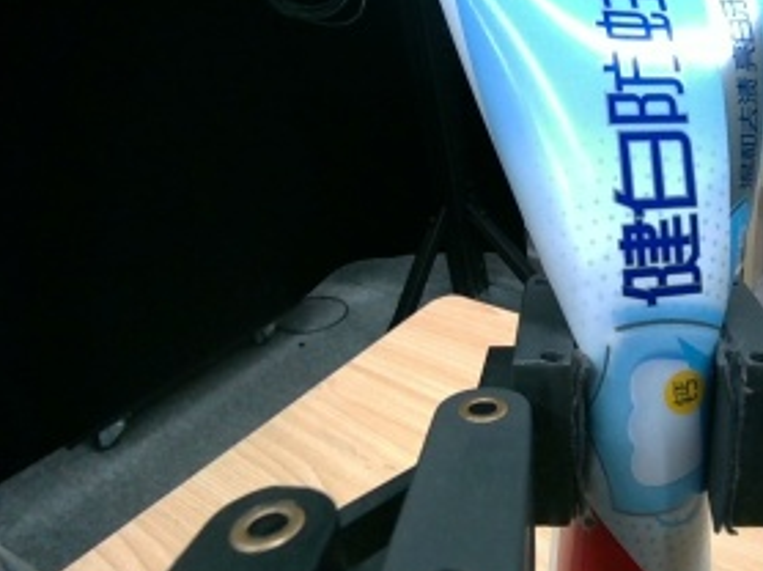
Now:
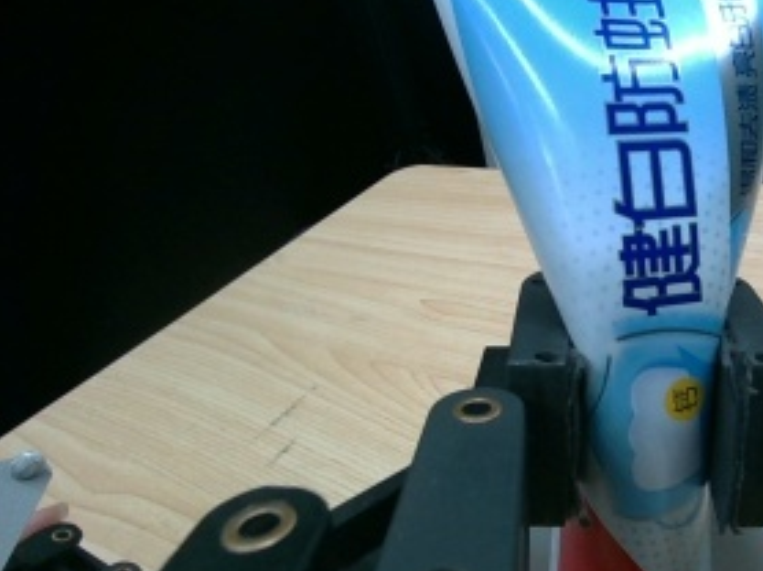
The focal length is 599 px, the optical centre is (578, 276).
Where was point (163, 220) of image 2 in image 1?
[226, 256]
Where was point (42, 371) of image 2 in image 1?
[104, 384]
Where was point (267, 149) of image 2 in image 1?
[326, 196]
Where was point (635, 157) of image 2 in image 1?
moved
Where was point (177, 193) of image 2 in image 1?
[241, 232]
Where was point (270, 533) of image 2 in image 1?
on the gripper
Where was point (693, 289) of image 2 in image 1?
moved
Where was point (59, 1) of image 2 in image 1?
[170, 68]
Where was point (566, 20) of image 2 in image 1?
moved
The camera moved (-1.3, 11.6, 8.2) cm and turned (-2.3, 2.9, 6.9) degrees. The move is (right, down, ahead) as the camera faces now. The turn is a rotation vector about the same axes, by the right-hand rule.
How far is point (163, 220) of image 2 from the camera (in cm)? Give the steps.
Match in image 1: (226, 256)
Lens distortion: small
Corrected for the turn = (226, 256) rotated by (2.3, -2.9, -6.9) degrees = (182, 277)
Parallax in y = 277 - 220 = 57 px
Pixels from centre = 277 - 276 = 1 px
Depth = (focal length * move down - pixels from centre * move ahead) / parallax = (599 * 11.6 - 1 * 8.2) / 57 = (6948.4 - 8.2) / 57 = 6940.2 / 57 = 121.8 cm
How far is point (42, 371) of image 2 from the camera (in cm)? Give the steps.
Match in image 1: (104, 384)
Lens distortion: small
Corrected for the turn = (104, 384) rotated by (2.3, -2.9, -6.9) degrees = (73, 423)
Parallax in y = 423 - 371 = 52 px
Pixels from centre = 423 - 276 = 147 px
Depth = (focal length * move down - pixels from centre * move ahead) / parallax = (599 * 11.6 - 147 * 8.2) / 52 = (6948.4 - 1205.4) / 52 = 5743 / 52 = 110.4 cm
